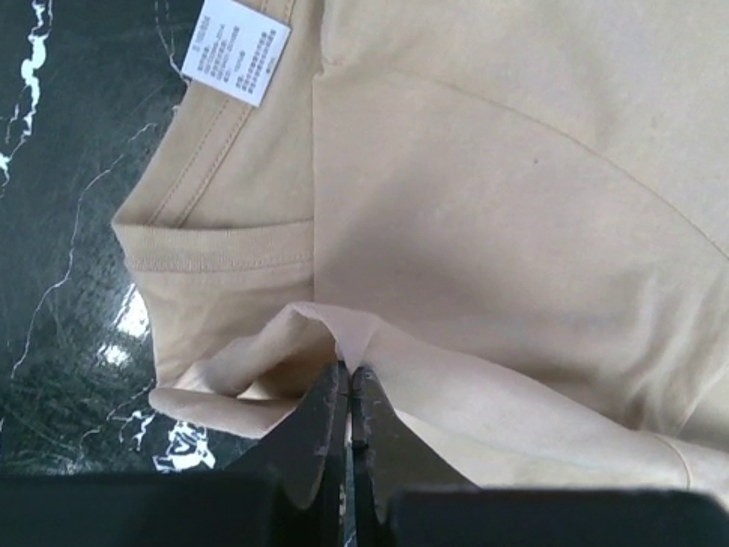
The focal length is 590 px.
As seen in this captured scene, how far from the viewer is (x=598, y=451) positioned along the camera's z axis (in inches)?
9.06

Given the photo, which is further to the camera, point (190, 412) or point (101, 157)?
point (101, 157)

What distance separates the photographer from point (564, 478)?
24.8cm

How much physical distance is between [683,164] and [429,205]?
103mm

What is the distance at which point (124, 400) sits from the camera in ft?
0.86

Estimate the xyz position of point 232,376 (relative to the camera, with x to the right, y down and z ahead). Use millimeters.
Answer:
(-47, 36, 205)

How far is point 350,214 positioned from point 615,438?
14.0 cm

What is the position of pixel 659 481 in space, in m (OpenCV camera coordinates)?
(0.125, 0.088, 0.242)

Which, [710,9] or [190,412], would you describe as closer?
[190,412]

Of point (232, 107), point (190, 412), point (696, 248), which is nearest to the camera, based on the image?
point (190, 412)

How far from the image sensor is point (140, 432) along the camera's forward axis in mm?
265

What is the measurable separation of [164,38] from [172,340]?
117 millimetres

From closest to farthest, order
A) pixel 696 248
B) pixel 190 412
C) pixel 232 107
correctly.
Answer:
pixel 190 412 < pixel 232 107 < pixel 696 248

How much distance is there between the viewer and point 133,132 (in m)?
0.23

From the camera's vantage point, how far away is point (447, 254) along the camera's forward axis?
241mm

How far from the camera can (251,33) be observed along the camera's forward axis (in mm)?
219

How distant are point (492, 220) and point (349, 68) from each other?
8.0 centimetres

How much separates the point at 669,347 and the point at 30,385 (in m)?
0.28

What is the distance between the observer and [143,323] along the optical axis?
0.828 ft

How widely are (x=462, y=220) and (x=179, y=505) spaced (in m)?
0.21

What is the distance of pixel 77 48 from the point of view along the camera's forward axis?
22.5cm

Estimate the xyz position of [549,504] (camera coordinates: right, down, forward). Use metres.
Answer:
(0.011, 0.013, 0.033)
